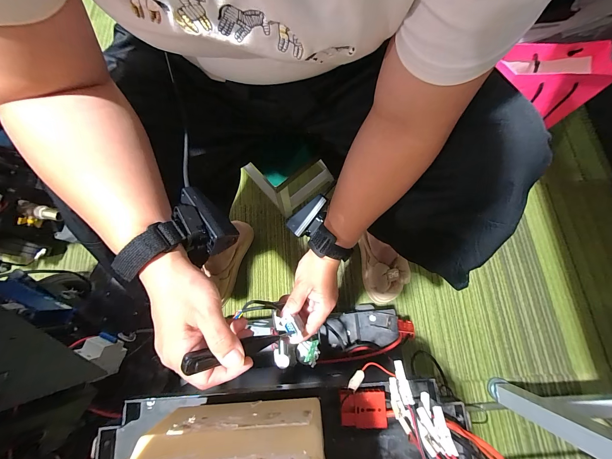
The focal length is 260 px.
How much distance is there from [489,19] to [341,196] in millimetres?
197

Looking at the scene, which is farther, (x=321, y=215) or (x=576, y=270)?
(x=576, y=270)

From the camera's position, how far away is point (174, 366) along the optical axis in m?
0.206

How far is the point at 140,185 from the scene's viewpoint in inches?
9.21

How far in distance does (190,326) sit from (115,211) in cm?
11.9

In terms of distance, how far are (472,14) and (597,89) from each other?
2.530ft

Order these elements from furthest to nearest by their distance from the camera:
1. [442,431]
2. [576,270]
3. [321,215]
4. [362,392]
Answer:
[576,270]
[321,215]
[362,392]
[442,431]

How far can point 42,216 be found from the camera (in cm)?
64.2

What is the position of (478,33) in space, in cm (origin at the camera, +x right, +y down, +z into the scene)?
(10.6, -12.1, 16.3)

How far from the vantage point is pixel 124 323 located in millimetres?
585

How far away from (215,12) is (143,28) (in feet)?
0.176

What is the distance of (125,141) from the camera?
23.5 cm

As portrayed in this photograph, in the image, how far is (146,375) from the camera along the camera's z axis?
0.521 metres

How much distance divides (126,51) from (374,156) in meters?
0.327

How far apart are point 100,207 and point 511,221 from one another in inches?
16.09

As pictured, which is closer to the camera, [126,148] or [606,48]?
[126,148]

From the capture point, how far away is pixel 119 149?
22.9cm

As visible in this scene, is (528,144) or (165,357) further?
(528,144)

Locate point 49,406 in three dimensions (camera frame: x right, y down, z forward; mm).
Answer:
(-305, 211, 313)

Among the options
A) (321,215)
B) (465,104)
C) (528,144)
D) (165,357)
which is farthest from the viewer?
(321,215)

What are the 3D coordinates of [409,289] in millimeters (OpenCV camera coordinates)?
(280, 163, 714)

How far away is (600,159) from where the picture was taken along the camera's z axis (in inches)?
33.46

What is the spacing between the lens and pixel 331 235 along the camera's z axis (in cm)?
33.3
